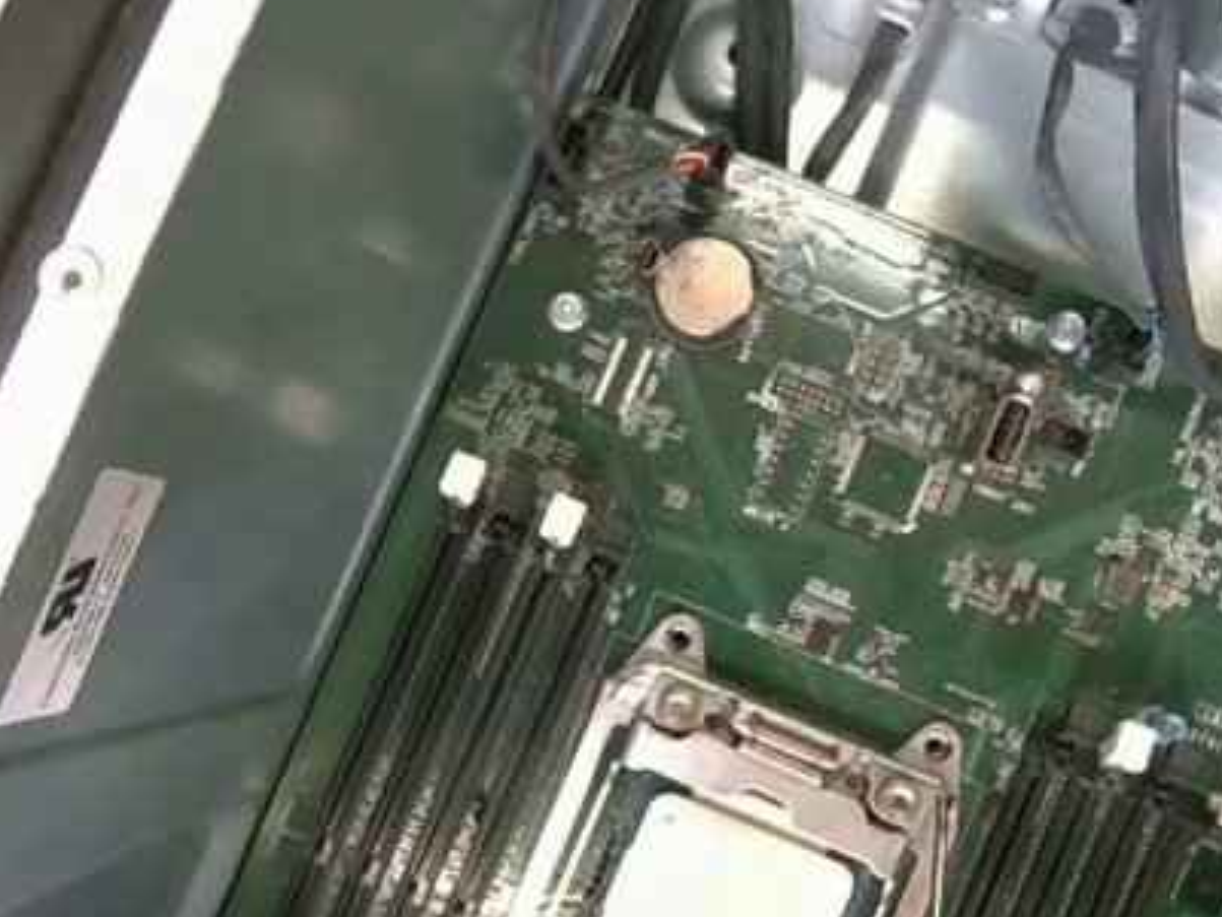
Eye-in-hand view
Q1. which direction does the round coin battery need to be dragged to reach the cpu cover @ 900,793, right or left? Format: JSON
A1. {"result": "right"}

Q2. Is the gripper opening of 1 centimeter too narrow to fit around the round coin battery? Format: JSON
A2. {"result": true}

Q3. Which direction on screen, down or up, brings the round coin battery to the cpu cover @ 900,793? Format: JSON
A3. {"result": "down"}

